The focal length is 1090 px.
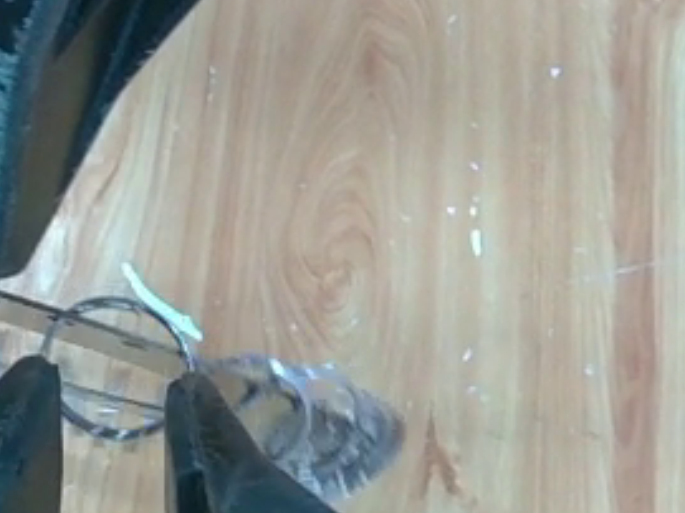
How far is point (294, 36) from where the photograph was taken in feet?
1.229

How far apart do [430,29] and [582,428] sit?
0.143 metres

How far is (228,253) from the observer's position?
34.9 cm

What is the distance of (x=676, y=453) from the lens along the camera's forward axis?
36.7cm

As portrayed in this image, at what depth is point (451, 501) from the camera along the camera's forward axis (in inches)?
13.59

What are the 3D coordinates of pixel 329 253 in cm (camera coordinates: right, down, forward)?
(-0.6, -0.1, 35.7)

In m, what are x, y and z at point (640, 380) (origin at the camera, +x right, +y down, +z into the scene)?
(0.094, 0.040, 0.371)

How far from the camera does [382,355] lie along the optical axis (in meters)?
0.352

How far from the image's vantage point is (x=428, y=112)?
0.379m

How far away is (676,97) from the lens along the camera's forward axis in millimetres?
402

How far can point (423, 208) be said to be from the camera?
36.9 cm

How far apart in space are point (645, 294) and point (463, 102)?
8.7 cm

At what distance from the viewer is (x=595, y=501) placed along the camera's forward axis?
0.356 m

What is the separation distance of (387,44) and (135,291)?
0.124 meters

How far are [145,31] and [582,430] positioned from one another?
256 mm

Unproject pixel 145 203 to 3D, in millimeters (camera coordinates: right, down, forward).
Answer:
(-64, -17, 346)

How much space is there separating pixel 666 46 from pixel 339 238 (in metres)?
0.141

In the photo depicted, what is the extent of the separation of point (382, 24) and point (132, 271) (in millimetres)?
125
